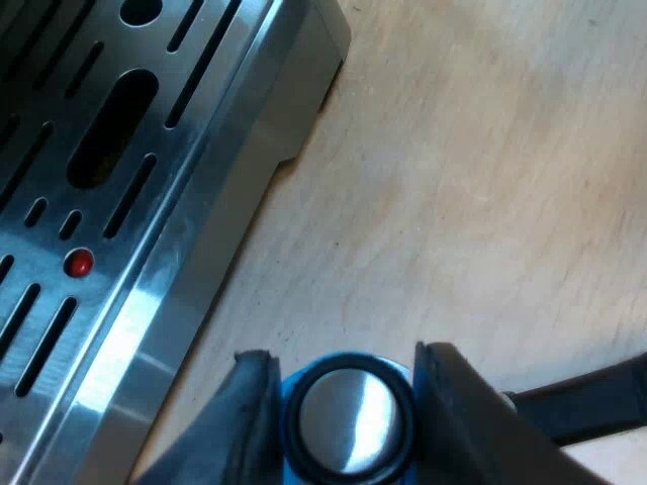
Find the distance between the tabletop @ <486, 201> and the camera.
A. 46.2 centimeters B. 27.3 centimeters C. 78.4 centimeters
B
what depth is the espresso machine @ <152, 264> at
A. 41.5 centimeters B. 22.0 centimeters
B
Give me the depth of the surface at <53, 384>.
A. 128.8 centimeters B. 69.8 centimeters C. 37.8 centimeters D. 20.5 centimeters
D
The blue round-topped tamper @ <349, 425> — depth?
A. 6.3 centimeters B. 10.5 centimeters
B
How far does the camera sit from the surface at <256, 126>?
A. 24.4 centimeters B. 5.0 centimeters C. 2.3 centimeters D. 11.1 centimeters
A
